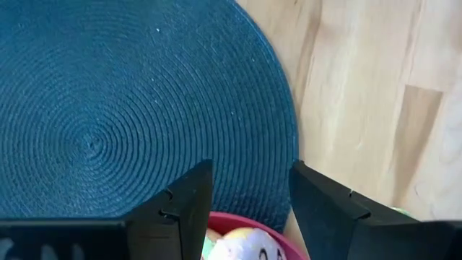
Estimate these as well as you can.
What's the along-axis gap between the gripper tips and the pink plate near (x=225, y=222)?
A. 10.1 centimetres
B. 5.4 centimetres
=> B
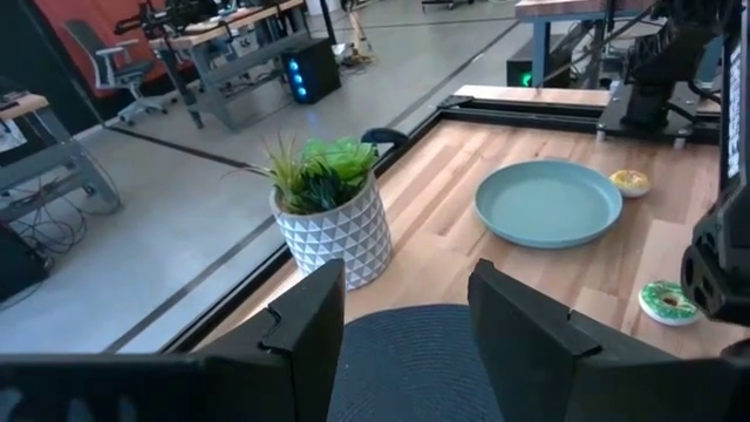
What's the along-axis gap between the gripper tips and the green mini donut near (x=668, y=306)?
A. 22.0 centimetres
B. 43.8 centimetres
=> A
